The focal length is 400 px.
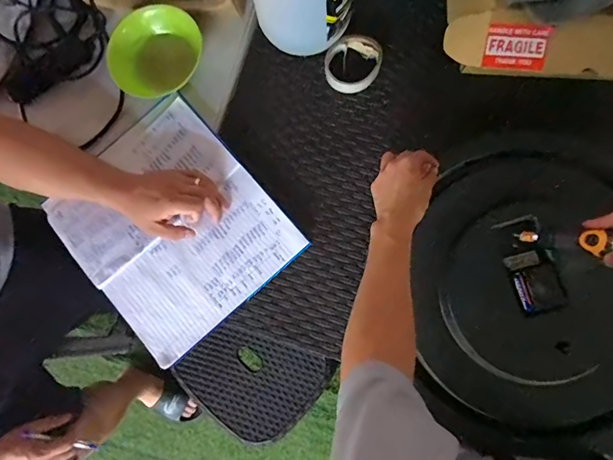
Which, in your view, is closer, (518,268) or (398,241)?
(398,241)

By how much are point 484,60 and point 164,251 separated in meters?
0.519

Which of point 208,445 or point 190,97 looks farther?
point 208,445

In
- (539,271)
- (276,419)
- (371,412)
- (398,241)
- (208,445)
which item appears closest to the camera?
(371,412)

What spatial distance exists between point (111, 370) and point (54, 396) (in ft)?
1.294

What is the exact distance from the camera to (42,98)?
0.661 m

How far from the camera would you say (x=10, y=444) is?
2.229ft

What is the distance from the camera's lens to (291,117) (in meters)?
0.635

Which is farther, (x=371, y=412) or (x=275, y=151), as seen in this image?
(x=275, y=151)

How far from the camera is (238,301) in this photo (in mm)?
585

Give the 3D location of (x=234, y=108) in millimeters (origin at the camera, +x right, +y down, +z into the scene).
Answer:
(-114, -193, 632)

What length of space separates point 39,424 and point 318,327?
1.833ft

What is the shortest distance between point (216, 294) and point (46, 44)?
1.612 ft

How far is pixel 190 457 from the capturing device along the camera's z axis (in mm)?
1210

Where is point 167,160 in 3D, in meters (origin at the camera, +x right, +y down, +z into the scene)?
(-0.215, -0.107, 0.615)

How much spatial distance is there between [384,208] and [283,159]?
203 mm

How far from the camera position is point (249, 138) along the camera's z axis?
63.6 cm

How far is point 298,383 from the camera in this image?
2.705 feet

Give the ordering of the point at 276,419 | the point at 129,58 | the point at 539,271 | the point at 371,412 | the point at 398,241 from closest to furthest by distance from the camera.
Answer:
the point at 371,412, the point at 398,241, the point at 539,271, the point at 129,58, the point at 276,419

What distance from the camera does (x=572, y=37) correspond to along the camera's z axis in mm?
492

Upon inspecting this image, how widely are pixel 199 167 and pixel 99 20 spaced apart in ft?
0.968

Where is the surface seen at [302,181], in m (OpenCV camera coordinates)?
(-0.006, -0.077, 0.624)

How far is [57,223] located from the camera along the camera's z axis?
0.608m
